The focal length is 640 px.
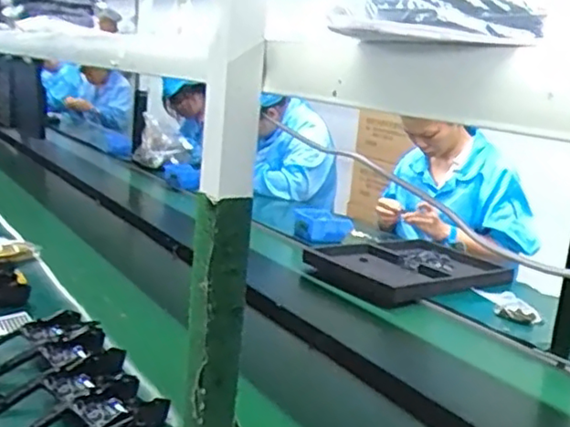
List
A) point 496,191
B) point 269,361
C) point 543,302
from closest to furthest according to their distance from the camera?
point 269,361 → point 543,302 → point 496,191

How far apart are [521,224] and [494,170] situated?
176 millimetres

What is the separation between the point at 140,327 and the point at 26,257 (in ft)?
1.21

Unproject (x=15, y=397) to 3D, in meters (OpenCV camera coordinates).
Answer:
(-0.333, 0.227, 0.806)

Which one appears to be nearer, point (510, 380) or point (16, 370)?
point (16, 370)

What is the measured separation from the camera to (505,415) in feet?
3.68

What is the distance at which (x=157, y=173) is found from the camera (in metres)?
2.63

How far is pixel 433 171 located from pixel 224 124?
1374mm

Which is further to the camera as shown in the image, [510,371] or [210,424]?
[510,371]

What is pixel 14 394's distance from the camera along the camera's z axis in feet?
2.66

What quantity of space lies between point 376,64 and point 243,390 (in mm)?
601

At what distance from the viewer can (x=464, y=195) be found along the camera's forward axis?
1.71m

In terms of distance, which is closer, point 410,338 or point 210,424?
point 210,424

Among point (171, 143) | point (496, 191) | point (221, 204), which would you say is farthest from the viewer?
point (171, 143)

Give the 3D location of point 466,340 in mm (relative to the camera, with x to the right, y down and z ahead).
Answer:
(339, 238, 1183)

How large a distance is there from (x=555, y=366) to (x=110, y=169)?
218.5 centimetres

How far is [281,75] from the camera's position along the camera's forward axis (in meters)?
0.61

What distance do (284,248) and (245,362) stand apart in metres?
0.70

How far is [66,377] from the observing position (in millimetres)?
826

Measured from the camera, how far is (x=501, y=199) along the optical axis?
169.0cm

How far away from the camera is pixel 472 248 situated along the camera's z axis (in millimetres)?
1718

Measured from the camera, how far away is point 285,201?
2290 mm

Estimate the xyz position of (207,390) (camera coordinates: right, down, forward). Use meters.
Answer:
(-0.079, 0.181, 0.659)
